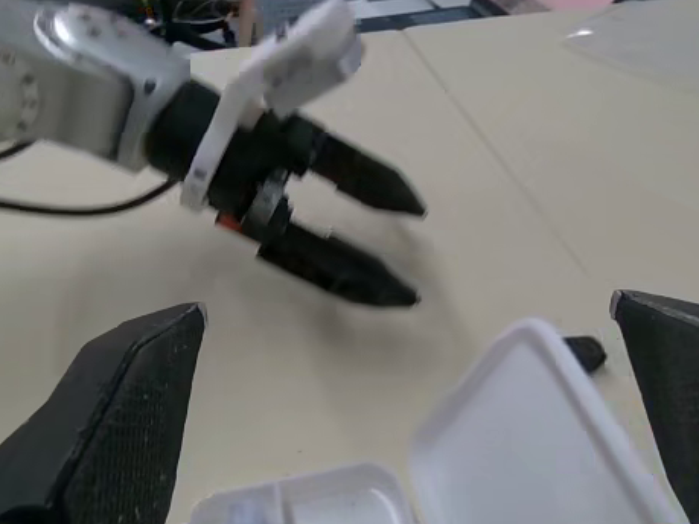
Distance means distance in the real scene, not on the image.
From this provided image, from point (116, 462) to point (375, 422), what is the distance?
0.722ft

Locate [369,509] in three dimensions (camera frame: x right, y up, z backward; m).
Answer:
(0.008, -0.100, -0.244)

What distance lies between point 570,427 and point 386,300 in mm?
124

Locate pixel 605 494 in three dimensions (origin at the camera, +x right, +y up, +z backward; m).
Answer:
(0.068, -0.062, -0.159)

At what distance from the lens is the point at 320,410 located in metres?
0.283

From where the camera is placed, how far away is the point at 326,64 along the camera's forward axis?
23.5 cm

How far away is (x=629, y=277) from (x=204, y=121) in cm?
24.9

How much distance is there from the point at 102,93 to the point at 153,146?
0.030 m

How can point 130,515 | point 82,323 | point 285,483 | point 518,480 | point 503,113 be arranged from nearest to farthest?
point 130,515 → point 518,480 → point 285,483 → point 82,323 → point 503,113

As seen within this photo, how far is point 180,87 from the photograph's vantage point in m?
0.267

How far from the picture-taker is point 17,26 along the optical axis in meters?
0.241

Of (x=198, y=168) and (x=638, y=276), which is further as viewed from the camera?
(x=638, y=276)

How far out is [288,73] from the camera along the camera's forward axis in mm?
236

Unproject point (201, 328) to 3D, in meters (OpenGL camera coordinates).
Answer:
(-0.025, -0.011, -0.102)

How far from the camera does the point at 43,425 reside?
64mm

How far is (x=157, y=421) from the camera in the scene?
8.0 centimetres

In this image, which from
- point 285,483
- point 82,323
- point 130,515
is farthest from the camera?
point 82,323

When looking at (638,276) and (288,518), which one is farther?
(638,276)

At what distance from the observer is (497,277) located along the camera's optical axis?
1.134ft

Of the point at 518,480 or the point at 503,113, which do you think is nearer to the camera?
the point at 518,480

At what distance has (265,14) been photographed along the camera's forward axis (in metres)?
1.294

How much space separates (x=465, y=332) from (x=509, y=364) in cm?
11.2

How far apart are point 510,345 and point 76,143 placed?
0.206 meters
